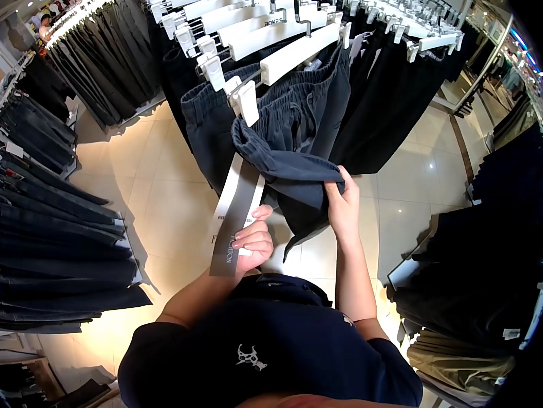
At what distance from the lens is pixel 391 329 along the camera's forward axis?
4.008 ft

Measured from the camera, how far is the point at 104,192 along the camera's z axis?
4.793 feet

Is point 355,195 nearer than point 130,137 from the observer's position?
Yes

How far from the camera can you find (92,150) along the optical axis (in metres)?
1.549

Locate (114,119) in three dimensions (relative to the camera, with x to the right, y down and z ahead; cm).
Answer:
(-138.8, -75.6, 136.3)

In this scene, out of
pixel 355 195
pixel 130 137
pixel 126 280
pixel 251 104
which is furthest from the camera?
pixel 130 137

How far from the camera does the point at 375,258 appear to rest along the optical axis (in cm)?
134.4

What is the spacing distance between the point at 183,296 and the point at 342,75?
0.541 metres

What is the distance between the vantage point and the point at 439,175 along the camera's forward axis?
1.464 metres

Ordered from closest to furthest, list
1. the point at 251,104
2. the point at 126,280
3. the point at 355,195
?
the point at 251,104 < the point at 355,195 < the point at 126,280

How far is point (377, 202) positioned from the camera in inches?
57.12

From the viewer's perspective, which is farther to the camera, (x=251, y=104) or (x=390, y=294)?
(x=390, y=294)

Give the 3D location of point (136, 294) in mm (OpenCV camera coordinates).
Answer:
(-851, 611, 1058)

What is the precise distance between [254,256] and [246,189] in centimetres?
10.8

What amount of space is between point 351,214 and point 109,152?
2.181m

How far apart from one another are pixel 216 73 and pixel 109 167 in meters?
1.946

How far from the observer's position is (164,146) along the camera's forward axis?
4.932 feet

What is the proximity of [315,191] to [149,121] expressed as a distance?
1.892 metres

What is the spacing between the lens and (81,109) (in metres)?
1.624

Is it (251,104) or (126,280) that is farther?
(126,280)

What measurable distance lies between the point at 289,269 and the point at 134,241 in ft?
3.811

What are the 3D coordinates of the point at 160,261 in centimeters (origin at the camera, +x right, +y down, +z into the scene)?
(-78.6, 42.6, 131.5)

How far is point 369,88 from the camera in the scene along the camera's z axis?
48.0cm
